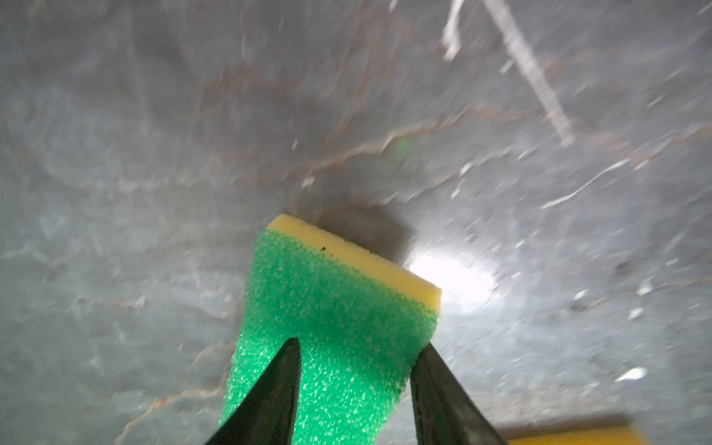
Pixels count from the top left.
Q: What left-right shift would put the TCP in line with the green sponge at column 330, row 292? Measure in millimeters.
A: 8 to the left
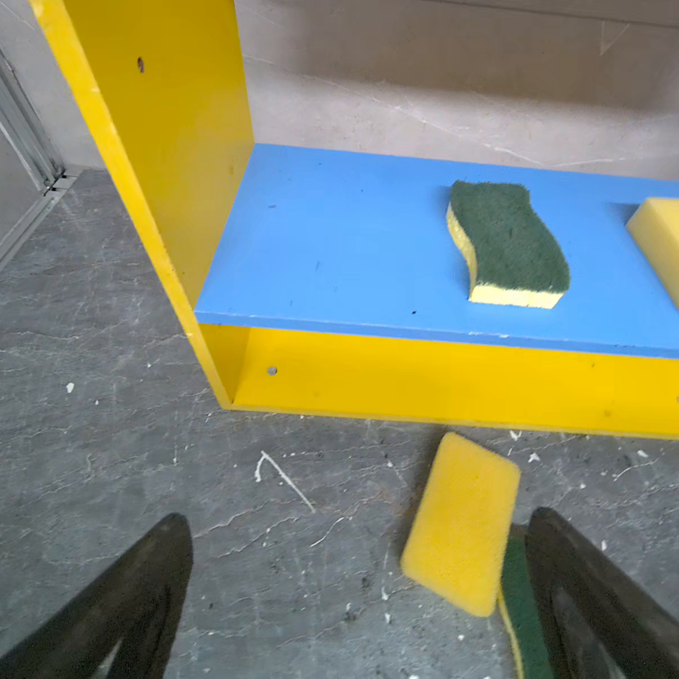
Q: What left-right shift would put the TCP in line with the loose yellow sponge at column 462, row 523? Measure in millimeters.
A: 83 to the right
